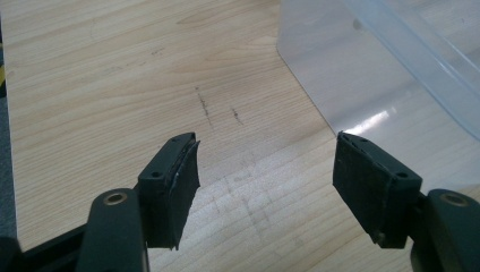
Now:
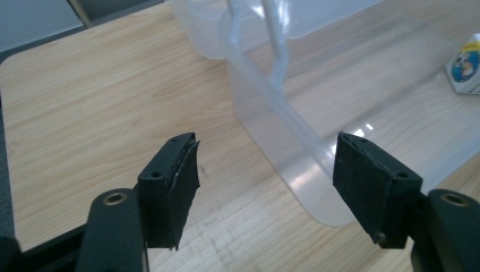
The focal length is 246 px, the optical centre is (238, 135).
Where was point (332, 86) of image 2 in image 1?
hidden
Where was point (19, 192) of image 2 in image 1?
[18, 120]
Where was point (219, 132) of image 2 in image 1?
[257, 71]
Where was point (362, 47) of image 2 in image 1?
out of view
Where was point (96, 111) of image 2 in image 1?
[110, 36]
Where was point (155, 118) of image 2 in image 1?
[180, 49]
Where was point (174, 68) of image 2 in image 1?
out of view
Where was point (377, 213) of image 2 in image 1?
on the gripper
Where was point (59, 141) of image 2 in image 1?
[65, 66]
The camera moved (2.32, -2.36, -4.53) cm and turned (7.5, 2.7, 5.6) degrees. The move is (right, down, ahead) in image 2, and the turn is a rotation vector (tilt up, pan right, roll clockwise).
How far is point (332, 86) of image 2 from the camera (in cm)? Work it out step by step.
Match in image 1: hidden, so can't triangulate
Depth: about 28.6 cm
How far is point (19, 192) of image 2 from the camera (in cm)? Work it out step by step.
Match in image 1: (18, 120)
Lens distortion: small
With the camera's turn undone = (18, 120) rotated by (-7.5, -2.7, -5.6) degrees = (-4, 176)
Parallax in x = -4 - 19 = -23 px
Pixels from centre = -4 - 238 = -242 px
Depth = (focal length * move right - pixels from centre * move ahead) / parallax = (246 * 2.32 - (-242) * (-4.53)) / (-23) = (570.72 - 1096.26) / (-23) = -525.54 / (-23) = 22.8 cm
